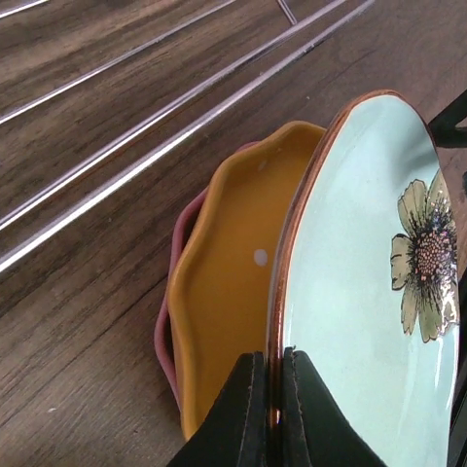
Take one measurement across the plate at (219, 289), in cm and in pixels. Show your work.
Actual size ~ 12.3 cm
Edges: (183, 435), (265, 139)
Size in pixels = sqrt((265 - 183)**2 + (435 - 139)**2) = 307 px
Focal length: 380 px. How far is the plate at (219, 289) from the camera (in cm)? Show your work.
Depth = focal length * actual size / size in pixels = 380 * 12.3 / 307 = 15.2 cm
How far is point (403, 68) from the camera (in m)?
0.309
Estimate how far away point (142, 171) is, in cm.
18.0
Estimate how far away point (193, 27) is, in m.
0.204
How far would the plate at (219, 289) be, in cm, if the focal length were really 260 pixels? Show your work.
Depth = focal length * actual size / size in pixels = 260 * 12.3 / 307 = 10.4 cm
